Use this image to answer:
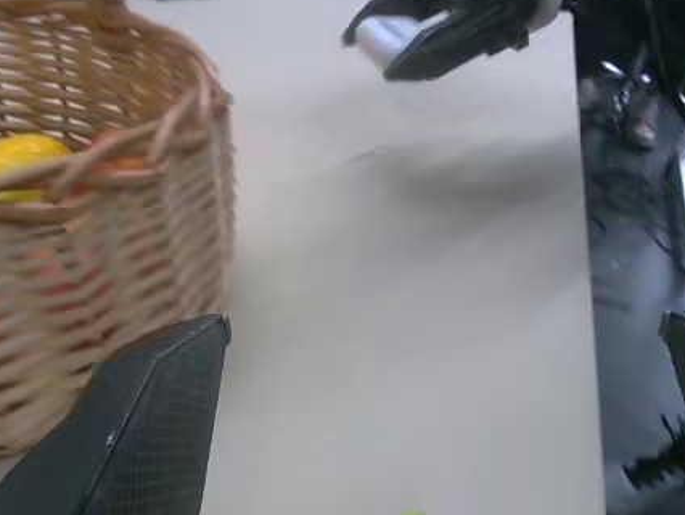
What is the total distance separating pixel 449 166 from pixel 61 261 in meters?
0.273

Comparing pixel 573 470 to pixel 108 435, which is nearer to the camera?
pixel 108 435

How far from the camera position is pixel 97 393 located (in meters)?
0.072

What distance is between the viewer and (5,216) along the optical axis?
0.572 ft

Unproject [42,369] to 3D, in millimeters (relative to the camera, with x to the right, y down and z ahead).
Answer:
(-96, 36, 205)

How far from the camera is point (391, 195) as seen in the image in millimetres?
373

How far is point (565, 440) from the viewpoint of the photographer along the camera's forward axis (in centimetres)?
23.9

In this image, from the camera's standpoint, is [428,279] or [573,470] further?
[428,279]

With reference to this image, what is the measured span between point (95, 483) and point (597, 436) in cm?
22.7

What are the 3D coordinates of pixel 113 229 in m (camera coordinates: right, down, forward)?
(-0.070, -0.009, 0.198)

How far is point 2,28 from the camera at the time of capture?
1.046ft

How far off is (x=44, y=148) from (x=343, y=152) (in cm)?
18.2

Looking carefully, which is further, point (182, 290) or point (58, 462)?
point (182, 290)

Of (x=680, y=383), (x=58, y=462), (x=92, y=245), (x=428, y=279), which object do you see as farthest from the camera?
(x=428, y=279)

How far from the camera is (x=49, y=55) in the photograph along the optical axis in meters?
0.325

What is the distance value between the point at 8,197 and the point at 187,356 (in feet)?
0.392

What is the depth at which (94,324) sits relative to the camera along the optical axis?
209mm

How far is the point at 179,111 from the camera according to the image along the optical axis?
0.212m

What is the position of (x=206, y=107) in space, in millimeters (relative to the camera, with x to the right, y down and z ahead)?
(-48, -54, 232)

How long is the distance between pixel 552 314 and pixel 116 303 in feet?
0.644

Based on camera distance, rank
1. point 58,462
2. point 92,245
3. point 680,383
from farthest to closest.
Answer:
point 92,245, point 680,383, point 58,462

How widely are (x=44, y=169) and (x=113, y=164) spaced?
2.1cm

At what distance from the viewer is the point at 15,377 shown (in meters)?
0.202
